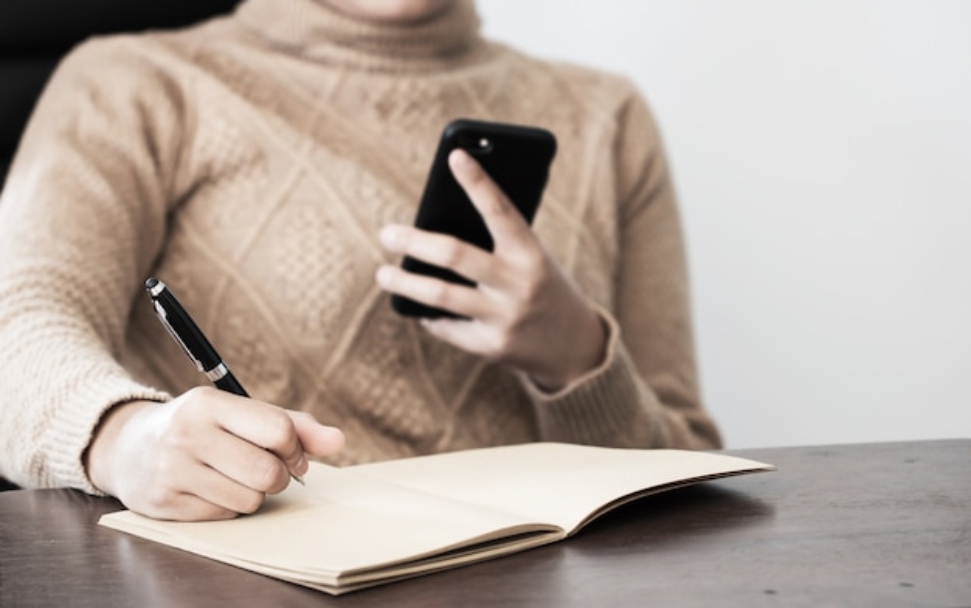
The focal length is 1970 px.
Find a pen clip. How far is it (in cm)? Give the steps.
Pixel: (176, 334)
Opposite edges: (152, 301), (203, 373)
Apparent size = sqrt((203 - 152)^2 + (373 - 301)^2) = 88 px
Real size: about 4.6 cm
Depth = focal length * real size / apparent size = 1970 * 4.6 / 88 = 103.0 cm
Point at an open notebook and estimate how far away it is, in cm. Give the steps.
Pixel: (430, 509)
Opposite edges: (104, 523), (770, 467)
Apparent size = sqrt((770 - 104)^2 + (523 - 467)^2) = 668 px
Real size: about 33.6 cm
Depth = focal length * real size / apparent size = 1970 * 33.6 / 668 = 99.1 cm
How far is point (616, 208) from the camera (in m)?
1.591
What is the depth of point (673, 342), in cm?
157.5
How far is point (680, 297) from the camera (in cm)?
158.8
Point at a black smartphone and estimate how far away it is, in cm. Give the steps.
Pixel: (453, 203)
Opposite edges: (394, 309), (523, 126)
Apparent size = sqrt((523 - 394)^2 + (309 - 126)^2) = 224 px
Real size: about 15.0 cm
Depth = focal length * real size / apparent size = 1970 * 15.0 / 224 = 131.9 cm
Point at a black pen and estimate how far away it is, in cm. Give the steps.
Pixel: (193, 340)
Opposite edges: (146, 281), (303, 481)
Apparent size = sqrt((303 - 146)^2 + (481 - 281)^2) = 254 px
Real size: about 13.3 cm
Depth = focal length * real size / apparent size = 1970 * 13.3 / 254 = 103.2 cm
